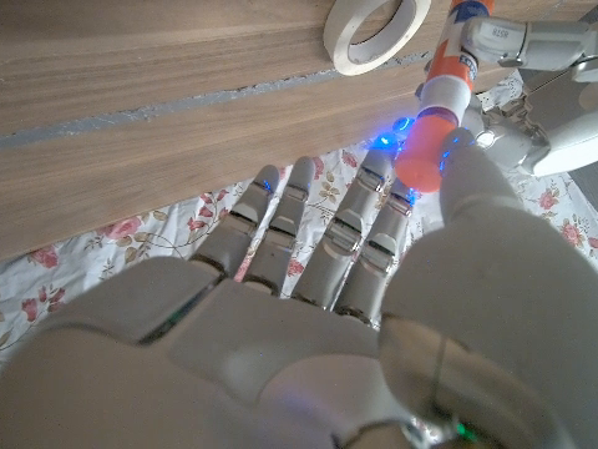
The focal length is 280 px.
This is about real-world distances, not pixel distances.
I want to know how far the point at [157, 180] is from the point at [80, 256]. It's about 7.3 inches.
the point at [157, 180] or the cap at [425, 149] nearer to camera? I'd say the cap at [425, 149].
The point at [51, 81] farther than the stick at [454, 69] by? The point at [51, 81] is 3.1 inches farther back.
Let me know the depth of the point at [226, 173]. Around 20.1 inches.
